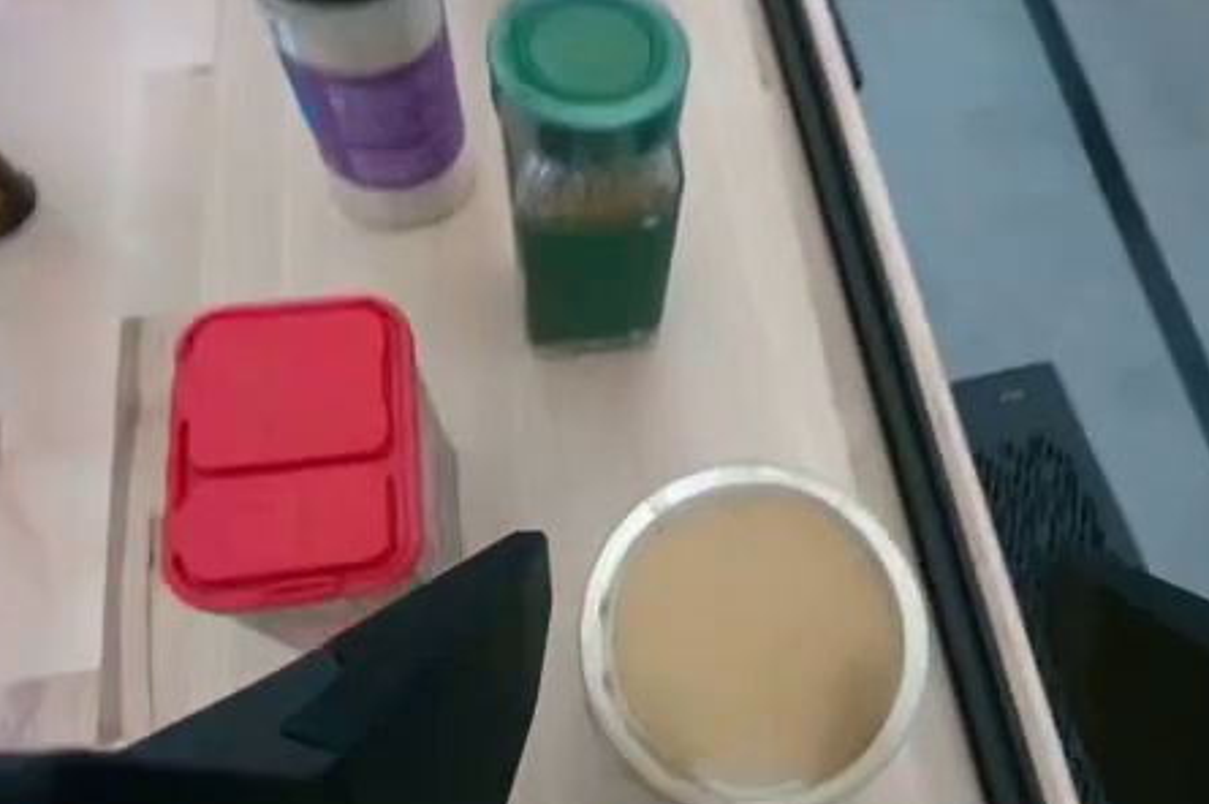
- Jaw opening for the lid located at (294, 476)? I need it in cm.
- 5 cm
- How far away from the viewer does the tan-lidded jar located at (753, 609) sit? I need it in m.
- 0.15 m
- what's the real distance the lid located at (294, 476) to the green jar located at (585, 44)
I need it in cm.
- 11 cm
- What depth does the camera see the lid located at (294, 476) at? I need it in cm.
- 17 cm
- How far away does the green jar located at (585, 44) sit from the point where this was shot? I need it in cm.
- 19 cm
